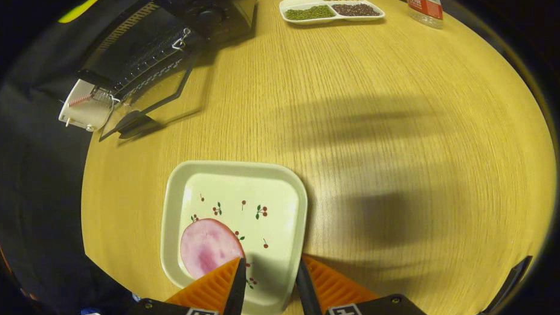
Prompt: Distance of pixel [190, 143] from the lens? No need to be exact.
Response: The depth is 8 inches.

Prompt: Checking: how far is pixel [392, 135] from pixel [218, 44]? No need to be exact.
Response: It comes to 12 inches.

Prompt: Quick one: depth of pixel [392, 135]? No need to be exact.
Response: Around 6 inches.

Prompt: Which of the two, pixel [389, 232] or pixel [339, 276], is further from the camera?
Response: Farther: pixel [389, 232]

Prompt: Next: pixel [370, 133] or pixel [218, 44], which is closer to the camera?
Response: The nearer one is pixel [370, 133].

